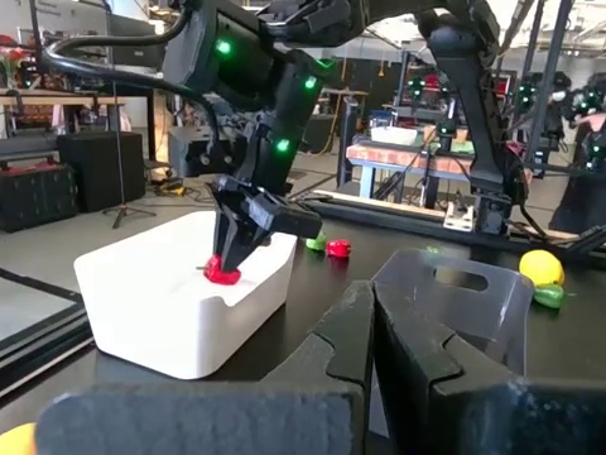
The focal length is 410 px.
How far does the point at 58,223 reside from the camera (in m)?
3.07

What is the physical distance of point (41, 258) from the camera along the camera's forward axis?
252.2 cm

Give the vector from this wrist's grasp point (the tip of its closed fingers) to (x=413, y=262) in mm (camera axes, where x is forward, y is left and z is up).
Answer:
(314, -97, -16)

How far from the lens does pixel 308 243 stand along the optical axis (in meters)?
0.64

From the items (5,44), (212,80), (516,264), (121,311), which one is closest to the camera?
(212,80)

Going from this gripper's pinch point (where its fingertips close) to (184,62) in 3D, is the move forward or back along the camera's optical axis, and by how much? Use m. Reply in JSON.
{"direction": "forward", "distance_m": 0.194}

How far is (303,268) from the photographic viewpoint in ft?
1.86

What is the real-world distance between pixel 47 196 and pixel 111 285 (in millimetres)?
3165

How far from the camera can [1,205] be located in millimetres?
2830

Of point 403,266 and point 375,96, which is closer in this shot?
point 403,266

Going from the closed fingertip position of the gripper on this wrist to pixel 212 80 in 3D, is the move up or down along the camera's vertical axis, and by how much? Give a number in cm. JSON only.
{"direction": "up", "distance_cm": 12.8}

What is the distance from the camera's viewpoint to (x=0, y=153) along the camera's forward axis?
3041 millimetres

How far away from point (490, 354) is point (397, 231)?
14.08 inches

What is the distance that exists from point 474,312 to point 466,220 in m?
0.38

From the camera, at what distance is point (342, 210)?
0.80 metres

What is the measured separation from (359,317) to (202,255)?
459 millimetres

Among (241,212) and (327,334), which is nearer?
(327,334)

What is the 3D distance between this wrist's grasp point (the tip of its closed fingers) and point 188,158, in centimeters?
25.3

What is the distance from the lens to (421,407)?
6.4cm

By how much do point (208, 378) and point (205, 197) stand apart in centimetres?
365.2

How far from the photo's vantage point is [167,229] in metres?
0.47

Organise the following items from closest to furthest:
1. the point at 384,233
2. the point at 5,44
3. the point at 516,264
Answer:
the point at 516,264, the point at 384,233, the point at 5,44

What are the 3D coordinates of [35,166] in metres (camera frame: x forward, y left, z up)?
(3.042, 1.876, 0.432)

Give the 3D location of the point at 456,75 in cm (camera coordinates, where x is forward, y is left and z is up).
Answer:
(53.5, -20.7, 20.5)

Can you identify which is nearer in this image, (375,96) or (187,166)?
(187,166)

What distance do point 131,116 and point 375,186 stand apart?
3.18m

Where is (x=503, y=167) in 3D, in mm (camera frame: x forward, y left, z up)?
(630, -321, 96)
